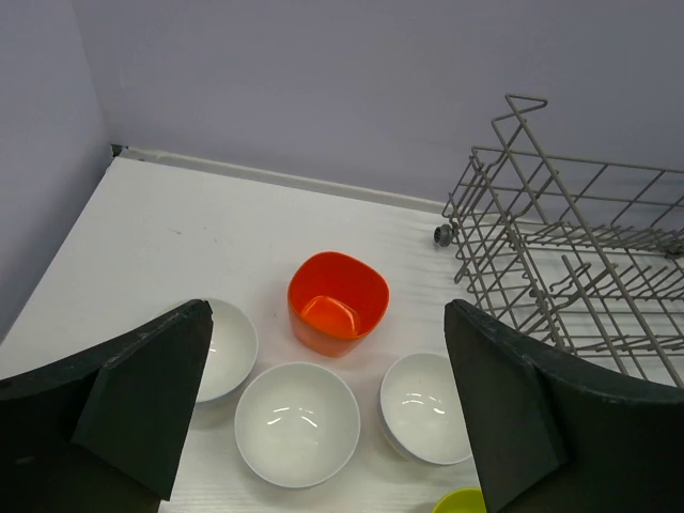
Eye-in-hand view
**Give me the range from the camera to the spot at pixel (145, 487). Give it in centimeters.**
10.1 cm.

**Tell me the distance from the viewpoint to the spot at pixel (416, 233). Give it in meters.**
0.662 m.

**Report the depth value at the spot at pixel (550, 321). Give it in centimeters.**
42.6 cm.

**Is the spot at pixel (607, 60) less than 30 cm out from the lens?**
Nope.

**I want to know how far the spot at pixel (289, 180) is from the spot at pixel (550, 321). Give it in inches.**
17.1 in.

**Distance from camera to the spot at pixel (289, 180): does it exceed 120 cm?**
Nope.

